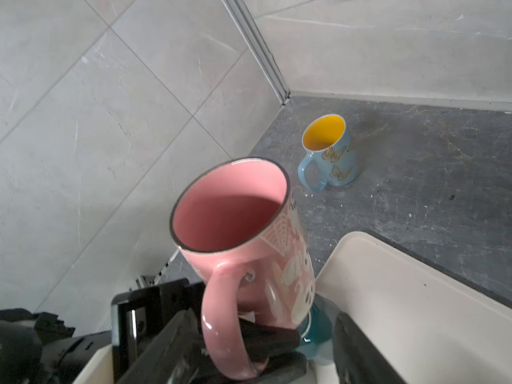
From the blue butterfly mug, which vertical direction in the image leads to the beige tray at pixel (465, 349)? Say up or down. down
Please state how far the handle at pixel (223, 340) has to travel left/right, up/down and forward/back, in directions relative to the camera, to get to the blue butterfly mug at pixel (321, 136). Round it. right by 14cm, up by 16cm and forward by 38cm
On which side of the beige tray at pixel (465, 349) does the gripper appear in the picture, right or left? left
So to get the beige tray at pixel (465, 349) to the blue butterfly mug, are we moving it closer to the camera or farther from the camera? farther
